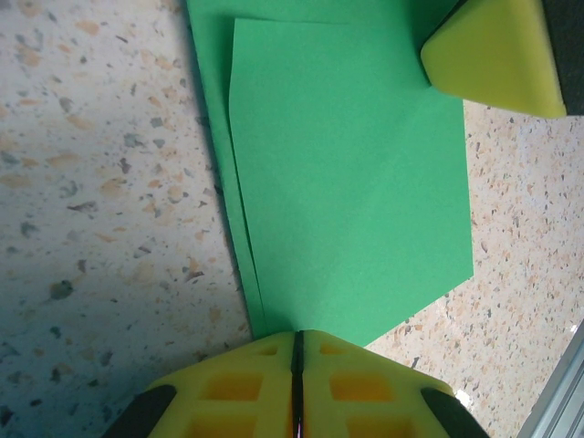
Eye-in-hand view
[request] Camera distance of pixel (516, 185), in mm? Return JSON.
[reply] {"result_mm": 150}
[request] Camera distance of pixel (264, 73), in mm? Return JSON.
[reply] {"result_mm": 80}
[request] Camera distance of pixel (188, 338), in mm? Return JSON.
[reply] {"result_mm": 78}
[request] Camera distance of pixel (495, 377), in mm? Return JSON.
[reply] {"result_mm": 157}
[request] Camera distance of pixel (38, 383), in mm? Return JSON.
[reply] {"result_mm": 64}
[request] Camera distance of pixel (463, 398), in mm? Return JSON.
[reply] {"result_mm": 145}
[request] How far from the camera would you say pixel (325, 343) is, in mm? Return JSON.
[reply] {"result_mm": 80}
